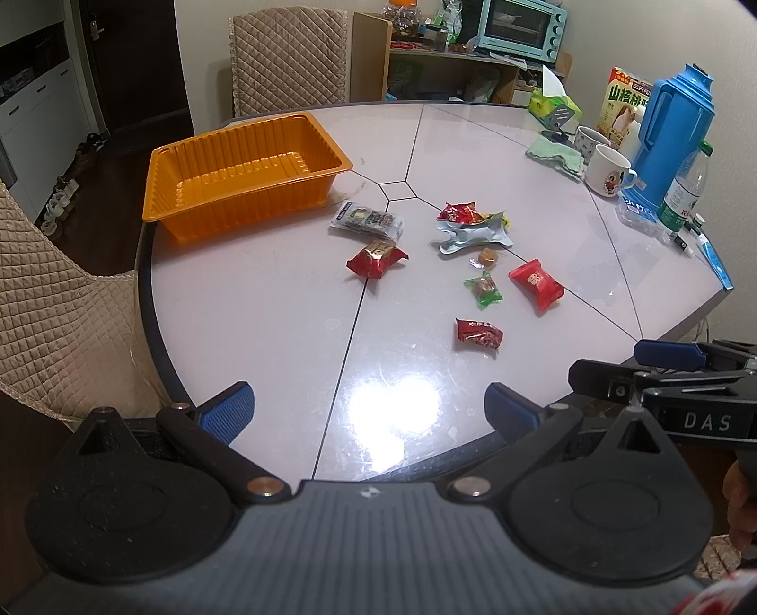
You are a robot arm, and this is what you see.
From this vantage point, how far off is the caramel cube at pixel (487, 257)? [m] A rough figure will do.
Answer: Around 0.42 metres
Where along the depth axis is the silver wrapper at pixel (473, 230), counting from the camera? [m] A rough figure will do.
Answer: Around 0.43 metres
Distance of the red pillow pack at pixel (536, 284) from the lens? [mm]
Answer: Around 385 millimetres
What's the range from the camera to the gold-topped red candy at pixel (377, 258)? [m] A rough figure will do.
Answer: Around 0.38 metres
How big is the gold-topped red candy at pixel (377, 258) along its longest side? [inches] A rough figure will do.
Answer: Around 2 inches
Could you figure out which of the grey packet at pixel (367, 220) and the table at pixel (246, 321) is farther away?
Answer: The grey packet
